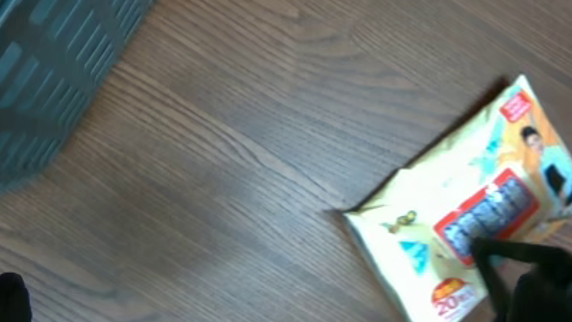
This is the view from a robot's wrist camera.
With respect to the gripper tips, the lateral displacement of the packet is 0.199 m to the right.
Along where the gripper points, the separation between its tips and the packet is 0.263 m.
